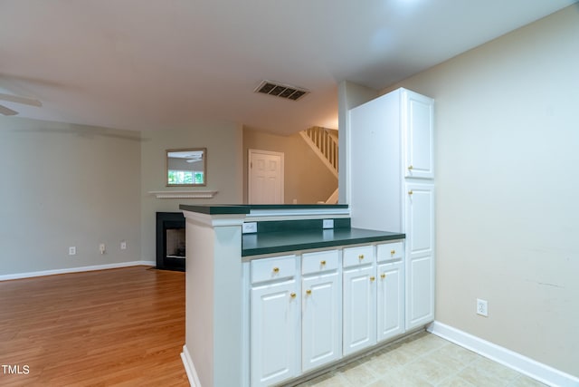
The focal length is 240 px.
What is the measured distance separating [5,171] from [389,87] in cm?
567

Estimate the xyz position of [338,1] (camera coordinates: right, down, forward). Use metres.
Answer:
(0.32, -1.25, 1.57)

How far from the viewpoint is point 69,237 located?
4.09 meters

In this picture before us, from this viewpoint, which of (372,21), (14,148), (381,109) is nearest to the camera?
(372,21)

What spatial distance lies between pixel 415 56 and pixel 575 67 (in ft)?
3.37

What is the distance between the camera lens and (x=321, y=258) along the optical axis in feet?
5.16

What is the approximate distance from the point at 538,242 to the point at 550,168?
51 cm

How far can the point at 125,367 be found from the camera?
174 centimetres

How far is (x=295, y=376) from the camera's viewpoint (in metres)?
1.46

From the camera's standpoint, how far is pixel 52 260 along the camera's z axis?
3.96 meters

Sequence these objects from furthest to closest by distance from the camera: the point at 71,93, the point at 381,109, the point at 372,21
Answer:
the point at 71,93, the point at 381,109, the point at 372,21

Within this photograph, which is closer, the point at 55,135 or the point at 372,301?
the point at 372,301

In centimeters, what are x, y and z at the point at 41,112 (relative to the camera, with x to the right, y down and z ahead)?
(-370, -120, 359)

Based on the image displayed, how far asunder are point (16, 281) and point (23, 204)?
3.84 ft

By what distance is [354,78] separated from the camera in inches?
101

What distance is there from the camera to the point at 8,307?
271cm

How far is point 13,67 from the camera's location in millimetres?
2338

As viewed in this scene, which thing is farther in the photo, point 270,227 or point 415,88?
point 415,88

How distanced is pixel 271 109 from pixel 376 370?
126 inches

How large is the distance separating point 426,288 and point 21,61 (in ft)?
13.9

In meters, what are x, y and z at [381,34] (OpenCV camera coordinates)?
(0.72, -1.24, 1.89)

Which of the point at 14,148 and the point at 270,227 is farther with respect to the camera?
the point at 14,148

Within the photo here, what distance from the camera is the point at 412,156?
2066 mm
